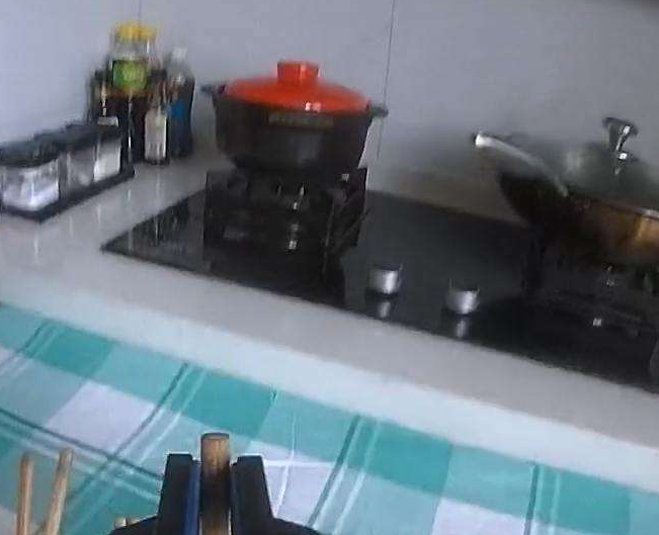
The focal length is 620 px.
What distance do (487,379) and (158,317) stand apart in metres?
0.327

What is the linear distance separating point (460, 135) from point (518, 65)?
15.9 cm

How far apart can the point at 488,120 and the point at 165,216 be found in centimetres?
55.6

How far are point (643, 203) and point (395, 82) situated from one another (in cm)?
52.8

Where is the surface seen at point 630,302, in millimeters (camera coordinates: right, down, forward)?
(371, 37, 699)

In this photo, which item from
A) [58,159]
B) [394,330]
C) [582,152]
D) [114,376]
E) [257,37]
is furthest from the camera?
[257,37]

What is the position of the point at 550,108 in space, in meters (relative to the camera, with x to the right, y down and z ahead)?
(0.374, -0.263, 0.971)

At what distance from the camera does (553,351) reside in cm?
62.9

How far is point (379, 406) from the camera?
56.3cm

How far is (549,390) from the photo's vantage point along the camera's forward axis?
56.5cm

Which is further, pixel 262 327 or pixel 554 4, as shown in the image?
pixel 554 4

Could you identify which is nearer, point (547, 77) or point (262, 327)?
point (262, 327)

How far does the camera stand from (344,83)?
1.050m

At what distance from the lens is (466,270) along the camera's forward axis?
2.569ft

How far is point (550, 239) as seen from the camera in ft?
2.362

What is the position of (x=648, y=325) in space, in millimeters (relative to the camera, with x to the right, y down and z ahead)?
(396, 63, 693)

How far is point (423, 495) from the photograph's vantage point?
49.1 cm

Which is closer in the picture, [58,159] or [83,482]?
[83,482]

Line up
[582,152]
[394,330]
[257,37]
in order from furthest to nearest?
[257,37], [582,152], [394,330]

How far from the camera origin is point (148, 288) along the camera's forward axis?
64.6 cm

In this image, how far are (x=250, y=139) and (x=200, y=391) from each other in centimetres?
35.1

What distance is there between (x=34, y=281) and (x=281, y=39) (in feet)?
2.093

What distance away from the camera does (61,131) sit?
852 mm
